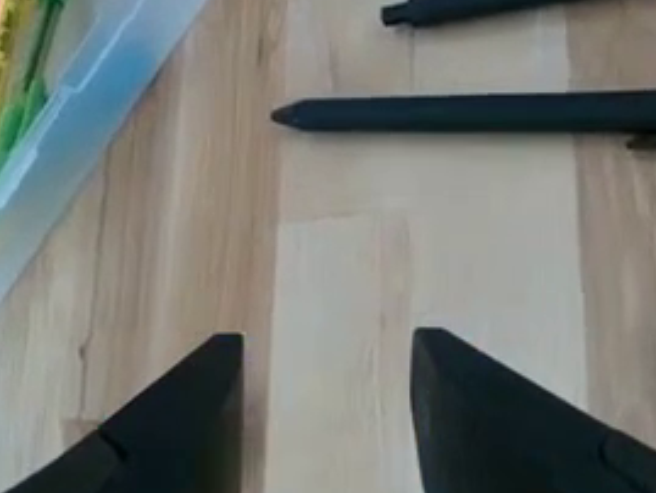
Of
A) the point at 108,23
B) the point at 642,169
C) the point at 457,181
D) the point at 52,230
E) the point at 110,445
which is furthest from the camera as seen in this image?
the point at 52,230

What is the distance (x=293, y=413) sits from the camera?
22.1 centimetres

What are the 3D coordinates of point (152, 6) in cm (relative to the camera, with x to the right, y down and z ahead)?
(-5.8, -7.9, 25.5)

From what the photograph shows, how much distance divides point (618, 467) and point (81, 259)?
9.43 inches

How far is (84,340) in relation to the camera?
0.883 feet

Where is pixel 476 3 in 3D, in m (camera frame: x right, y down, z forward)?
(0.040, -0.066, 0.217)

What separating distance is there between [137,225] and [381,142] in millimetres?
94

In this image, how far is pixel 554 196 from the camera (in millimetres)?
200

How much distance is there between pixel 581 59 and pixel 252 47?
10.8 cm

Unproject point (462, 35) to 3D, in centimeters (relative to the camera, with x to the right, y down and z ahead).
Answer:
(3.7, -5.9, 22.4)

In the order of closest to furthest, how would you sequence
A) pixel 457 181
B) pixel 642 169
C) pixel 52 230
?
1. pixel 642 169
2. pixel 457 181
3. pixel 52 230

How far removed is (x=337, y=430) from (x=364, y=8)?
126 mm

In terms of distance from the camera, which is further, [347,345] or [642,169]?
[347,345]

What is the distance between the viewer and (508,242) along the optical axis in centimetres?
20.3

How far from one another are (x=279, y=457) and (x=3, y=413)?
0.400ft

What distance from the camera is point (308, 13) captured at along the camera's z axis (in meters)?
0.25

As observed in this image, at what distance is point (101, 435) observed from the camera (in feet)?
0.24

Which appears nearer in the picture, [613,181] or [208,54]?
[613,181]

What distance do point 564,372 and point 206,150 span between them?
13.5 cm

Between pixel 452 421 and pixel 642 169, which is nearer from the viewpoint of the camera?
pixel 452 421

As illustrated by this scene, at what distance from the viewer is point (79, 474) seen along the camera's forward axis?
65mm

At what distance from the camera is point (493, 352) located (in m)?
0.20

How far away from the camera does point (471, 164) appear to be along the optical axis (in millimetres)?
213
